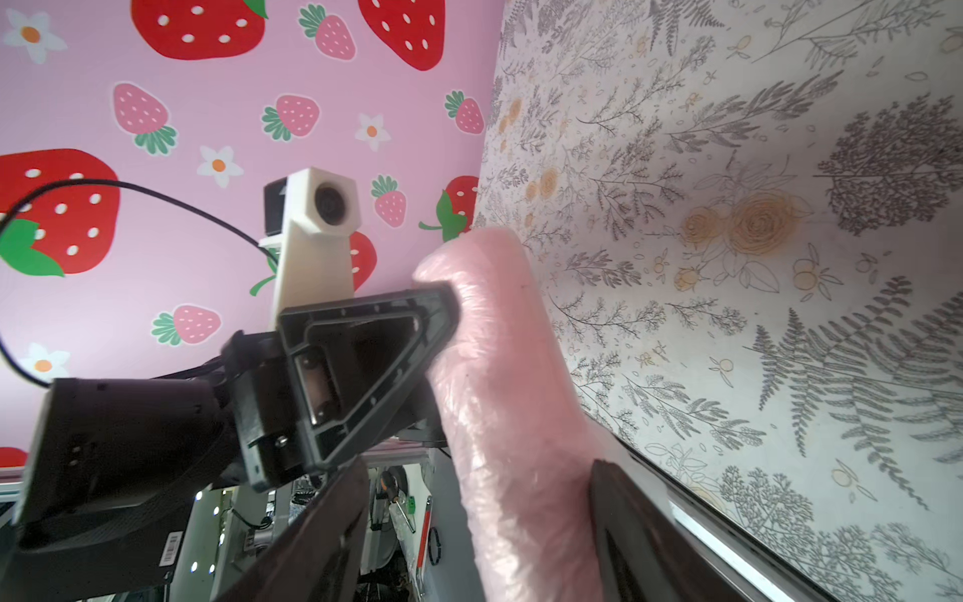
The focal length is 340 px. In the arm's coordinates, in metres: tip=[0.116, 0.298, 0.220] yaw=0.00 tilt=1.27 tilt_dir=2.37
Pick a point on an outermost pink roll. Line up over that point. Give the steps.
Outermost pink roll: pixel (523, 444)
Going straight down, the gripper lands at: (507, 484)
Error right in the picture: about 0.001 m
Error up in the picture: about 0.010 m
Picture right, in the arm's axes = (cos(yaw), sin(yaw)) = (cos(0.00), sin(0.00)) = (1.000, 0.000)
Picture up, in the arm's axes = (-sin(yaw), cos(yaw)) = (0.000, 1.000)
Move = error right * picture right + error up * picture up = 0.001 * (1.000, 0.000) + 0.010 * (0.000, 1.000) = (0.001, 0.010) m
Target = tip + move = (0.116, 0.298) + (0.001, 0.010) = (0.117, 0.308) m
Length of the move = sqrt(0.001^2 + 0.010^2) = 0.010 m
Lined up before moving (within 0.02 m)? 0.010 < 0.02, so yes
